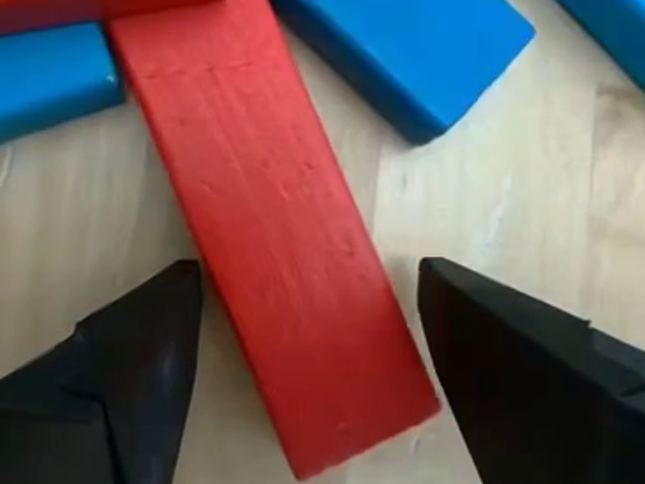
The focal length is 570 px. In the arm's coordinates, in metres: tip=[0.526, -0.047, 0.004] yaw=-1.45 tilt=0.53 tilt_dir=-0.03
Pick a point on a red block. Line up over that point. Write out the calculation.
Red block: pixel (279, 277)
Spot straight below the gripper: (308, 279)
Offset right in the picture ≈ -0.007 m
Offset up in the picture ≈ 0.000 m
Picture right, in the arm's axes = (cos(yaw), sin(yaw)) = (cos(-1.45), sin(-1.45)) = (0.121, -0.993)
Picture up, in the arm's axes = (-sin(yaw), cos(yaw)) = (0.993, 0.121)
Move = offset right · picture right + offset up · picture up = -0.007 · (0.121, -0.993) + 0.000 · (0.993, 0.121) = (-0.001, 0.007) m
Target = tip + move = (0.526, -0.047) + (-0.001, 0.007) = (0.525, -0.040) m
Distance to move = √((-0.001)² + 0.007²) = 0.007 m
Lined up already (within 0.02 m)? 0.007 < 0.02, so yes
